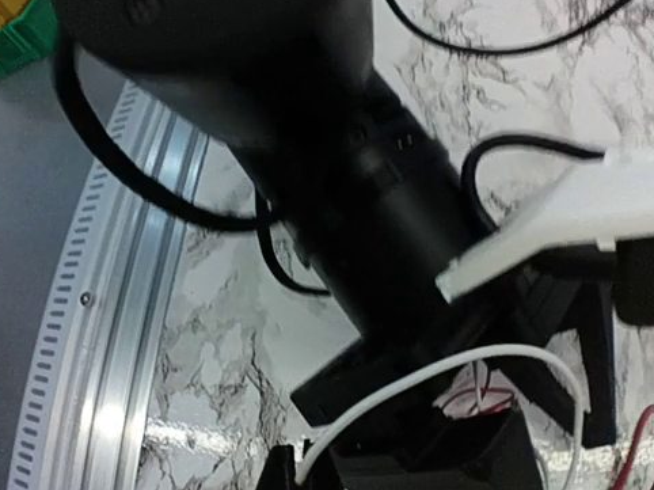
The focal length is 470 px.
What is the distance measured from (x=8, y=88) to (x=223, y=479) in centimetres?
63.4

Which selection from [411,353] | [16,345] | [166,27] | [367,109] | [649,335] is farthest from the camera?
[16,345]

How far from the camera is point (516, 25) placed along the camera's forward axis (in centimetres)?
32.1

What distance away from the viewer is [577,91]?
0.916ft

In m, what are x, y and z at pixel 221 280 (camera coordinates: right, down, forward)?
(-0.067, 0.023, 0.292)

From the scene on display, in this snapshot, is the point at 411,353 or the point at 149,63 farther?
the point at 411,353

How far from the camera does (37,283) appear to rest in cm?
34.7

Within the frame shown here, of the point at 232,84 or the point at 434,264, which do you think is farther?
the point at 434,264

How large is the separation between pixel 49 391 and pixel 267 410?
0.179 meters

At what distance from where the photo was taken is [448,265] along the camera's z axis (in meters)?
0.122

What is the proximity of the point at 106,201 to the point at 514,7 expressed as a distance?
0.378m

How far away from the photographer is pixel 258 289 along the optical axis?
28.2 centimetres

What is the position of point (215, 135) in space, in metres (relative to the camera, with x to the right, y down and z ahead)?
(-0.025, -0.024, 0.100)

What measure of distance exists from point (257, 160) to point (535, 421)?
0.591 feet

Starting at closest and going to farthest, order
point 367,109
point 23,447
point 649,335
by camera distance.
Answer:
1. point 367,109
2. point 649,335
3. point 23,447

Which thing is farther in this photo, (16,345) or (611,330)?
(16,345)

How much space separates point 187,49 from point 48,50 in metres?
0.667

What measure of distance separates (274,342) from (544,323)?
0.173 metres

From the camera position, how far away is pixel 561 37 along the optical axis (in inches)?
11.96

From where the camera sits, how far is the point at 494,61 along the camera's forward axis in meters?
0.310

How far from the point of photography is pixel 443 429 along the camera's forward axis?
0.114m

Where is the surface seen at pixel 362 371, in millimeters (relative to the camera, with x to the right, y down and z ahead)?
(9, 32, 115)

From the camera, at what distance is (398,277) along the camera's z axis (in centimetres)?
12.4
